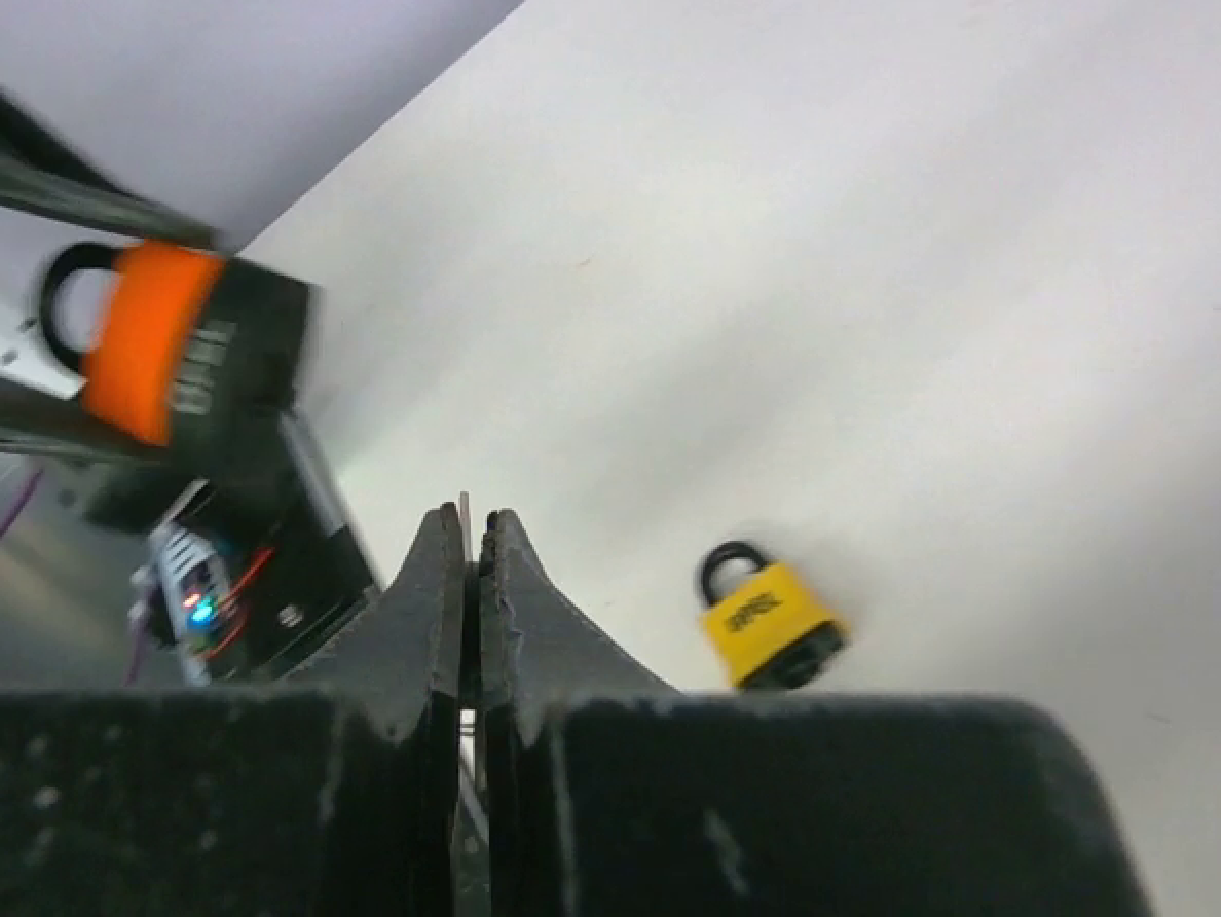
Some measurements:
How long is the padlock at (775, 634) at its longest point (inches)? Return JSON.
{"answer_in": 2.6}
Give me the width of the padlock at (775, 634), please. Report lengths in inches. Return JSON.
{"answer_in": 1.7}
